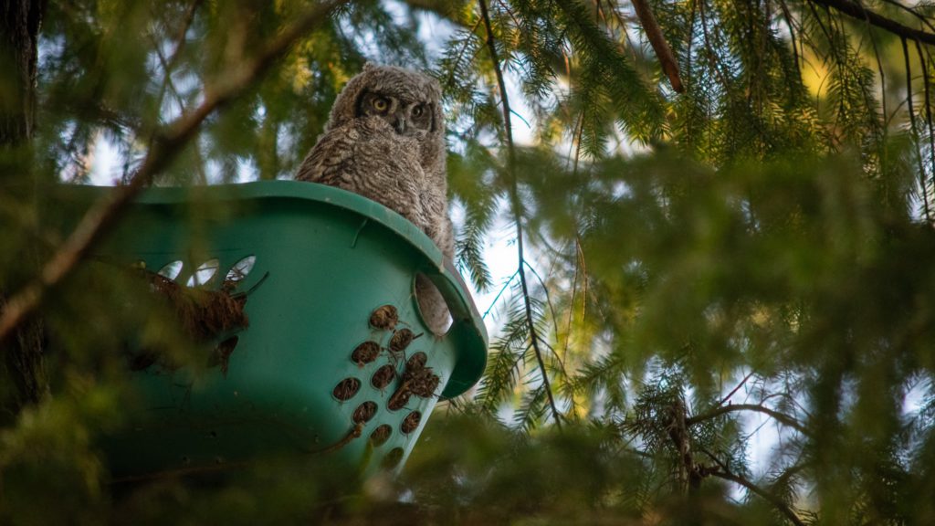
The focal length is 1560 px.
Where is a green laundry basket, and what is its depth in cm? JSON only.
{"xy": [289, 327], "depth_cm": 192.2}
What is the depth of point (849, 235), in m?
1.666
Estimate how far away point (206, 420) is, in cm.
190.1
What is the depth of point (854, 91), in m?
2.433
